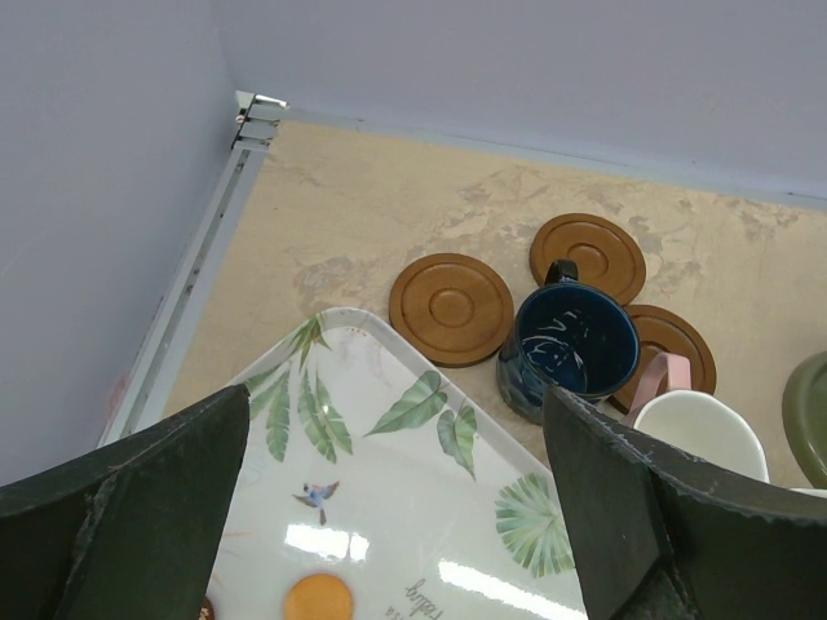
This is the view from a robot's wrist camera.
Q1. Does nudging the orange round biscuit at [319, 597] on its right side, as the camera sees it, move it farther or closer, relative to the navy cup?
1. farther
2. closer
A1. 1

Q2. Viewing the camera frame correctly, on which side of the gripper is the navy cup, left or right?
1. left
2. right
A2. 2

